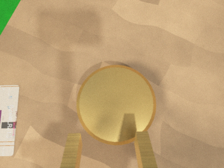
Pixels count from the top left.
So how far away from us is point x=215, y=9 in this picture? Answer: Around 219 millimetres
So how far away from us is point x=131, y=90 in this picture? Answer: Around 165 millimetres
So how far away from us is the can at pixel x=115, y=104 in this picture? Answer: Around 162 millimetres
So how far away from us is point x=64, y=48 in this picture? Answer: Around 212 millimetres
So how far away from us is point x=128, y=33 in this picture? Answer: Around 214 millimetres
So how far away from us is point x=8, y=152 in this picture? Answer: Around 188 millimetres
